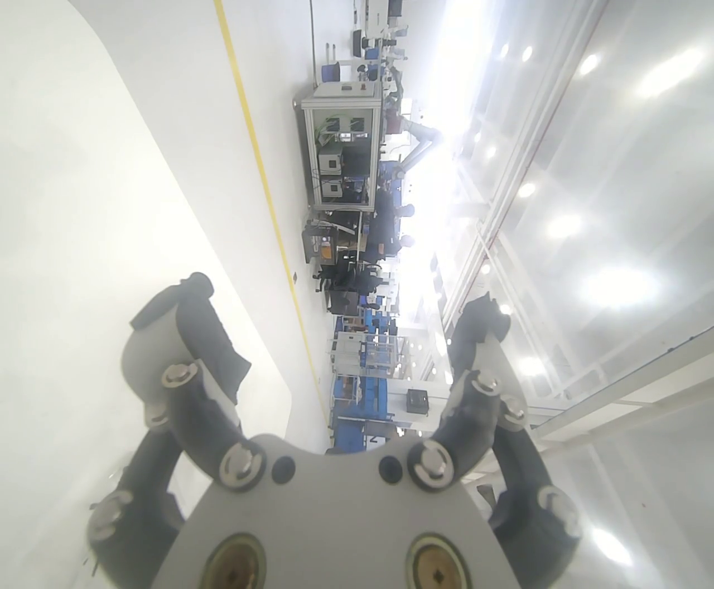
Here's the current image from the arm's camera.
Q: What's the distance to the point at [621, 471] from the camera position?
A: Estimated at 3.19 metres.
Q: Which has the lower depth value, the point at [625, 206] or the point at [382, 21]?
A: That would be the point at [625, 206].
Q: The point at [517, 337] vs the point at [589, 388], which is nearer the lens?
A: Closer: the point at [589, 388]
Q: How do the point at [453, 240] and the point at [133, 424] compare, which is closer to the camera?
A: Closer: the point at [133, 424]
